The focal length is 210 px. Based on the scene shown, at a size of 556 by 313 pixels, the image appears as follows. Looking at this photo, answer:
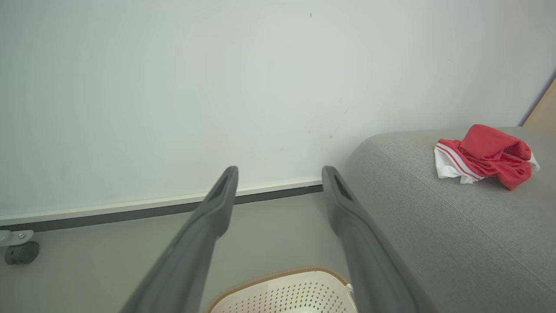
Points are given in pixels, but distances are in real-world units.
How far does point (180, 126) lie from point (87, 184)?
0.298m

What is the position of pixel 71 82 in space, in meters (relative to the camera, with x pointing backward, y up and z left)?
(-0.410, 0.174, 0.434)

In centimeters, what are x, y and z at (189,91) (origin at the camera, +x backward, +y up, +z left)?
(-50.0, 17.9, 21.7)

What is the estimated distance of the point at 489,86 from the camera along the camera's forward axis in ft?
2.775

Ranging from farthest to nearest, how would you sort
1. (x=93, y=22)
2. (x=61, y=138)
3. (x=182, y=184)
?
(x=182, y=184), (x=61, y=138), (x=93, y=22)

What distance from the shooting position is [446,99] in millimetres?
807

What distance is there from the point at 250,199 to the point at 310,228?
0.232m

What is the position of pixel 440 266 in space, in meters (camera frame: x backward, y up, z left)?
(-0.394, -0.198, -0.316)

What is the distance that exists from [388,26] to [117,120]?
75.0 centimetres

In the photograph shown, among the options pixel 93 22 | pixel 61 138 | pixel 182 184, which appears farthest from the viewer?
pixel 182 184

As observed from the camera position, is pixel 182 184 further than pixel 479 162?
Yes

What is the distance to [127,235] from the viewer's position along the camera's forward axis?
59.4 cm

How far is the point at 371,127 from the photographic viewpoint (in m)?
0.762

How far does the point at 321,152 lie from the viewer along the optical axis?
75.2 centimetres

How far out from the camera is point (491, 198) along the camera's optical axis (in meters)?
0.390

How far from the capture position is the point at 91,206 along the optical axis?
0.572m

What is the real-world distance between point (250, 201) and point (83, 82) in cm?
55.9

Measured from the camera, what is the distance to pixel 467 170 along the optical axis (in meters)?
0.419

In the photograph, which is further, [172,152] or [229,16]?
[172,152]

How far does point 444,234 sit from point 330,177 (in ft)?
1.424

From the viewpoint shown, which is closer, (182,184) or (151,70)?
(151,70)

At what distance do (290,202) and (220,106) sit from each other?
437 millimetres

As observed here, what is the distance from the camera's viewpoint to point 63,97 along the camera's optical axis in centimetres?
41.9
